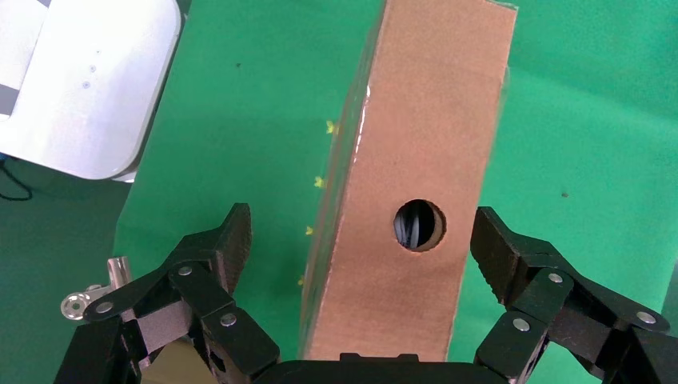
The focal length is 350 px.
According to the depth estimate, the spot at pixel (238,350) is seven centimetres from the camera.
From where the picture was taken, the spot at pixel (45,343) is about forty centimetres away.
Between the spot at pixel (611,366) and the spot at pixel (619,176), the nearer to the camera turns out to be the spot at pixel (611,366).
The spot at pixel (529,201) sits thirty-six centimetres from the camera.
